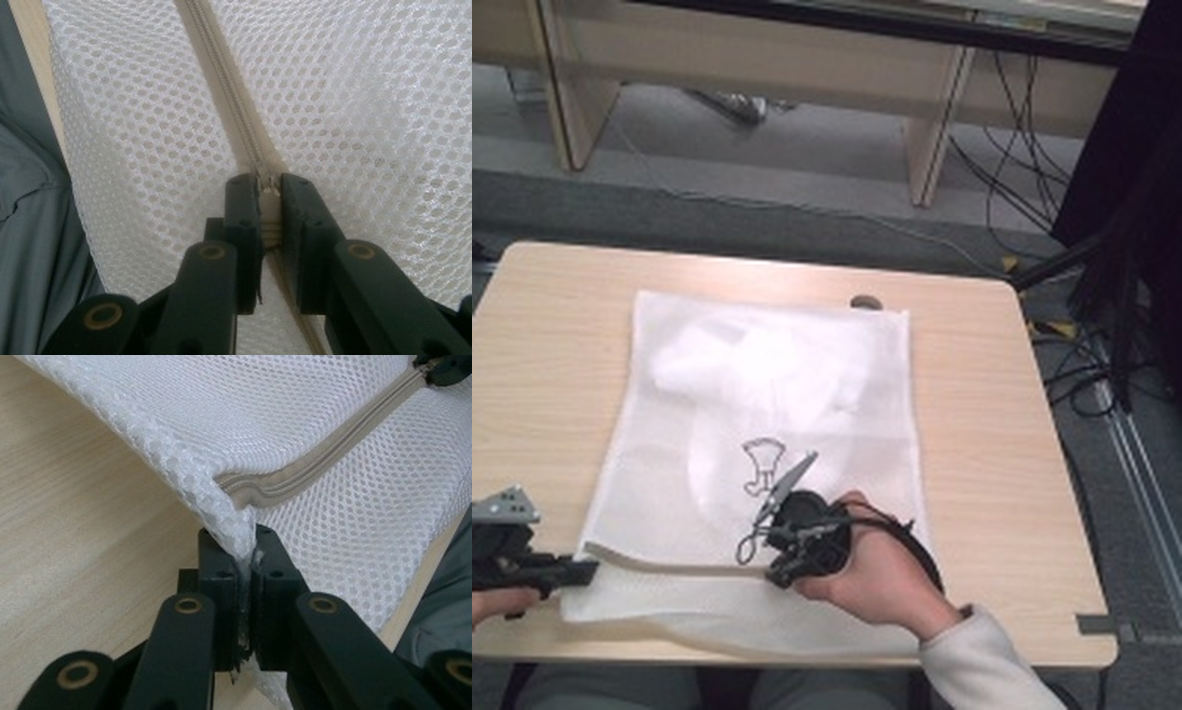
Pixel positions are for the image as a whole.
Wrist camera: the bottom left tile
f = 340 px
the spot at pixel [443, 385] depth estimate: 0.208 m
the beige zipper at [312, 470] depth estimate: 0.153 m
the spot at pixel [331, 636] depth estimate: 0.062 m
the spot at pixel [331, 455] depth estimate: 0.165 m
the spot at pixel [224, 571] depth estimate: 0.080 m
the spot at pixel [84, 544] depth estimate: 0.121 m
the spot at pixel [278, 566] camera depth: 0.082 m
3D dist the beige zipper at [312, 470] to the spot at pixel [331, 636]: 0.103 m
